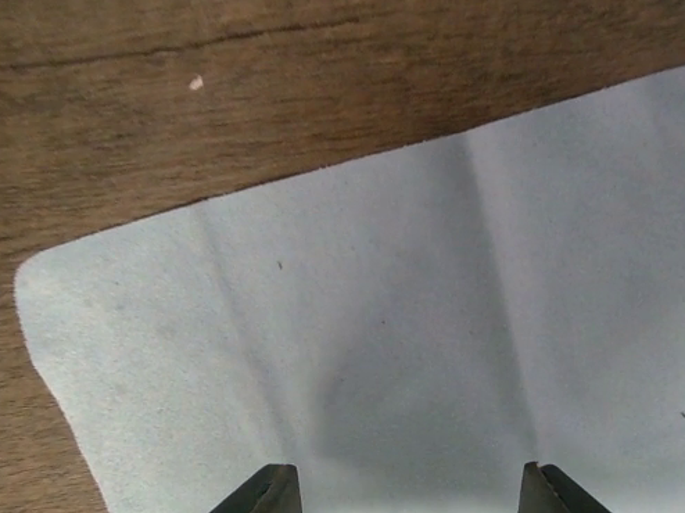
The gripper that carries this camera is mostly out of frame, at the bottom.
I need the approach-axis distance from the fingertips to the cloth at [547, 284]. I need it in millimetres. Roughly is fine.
About 20 millimeters.
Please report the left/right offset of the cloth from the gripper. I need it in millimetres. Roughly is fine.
Right 25 millimeters.
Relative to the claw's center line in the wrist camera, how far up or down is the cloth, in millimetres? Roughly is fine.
Up 32 millimeters.
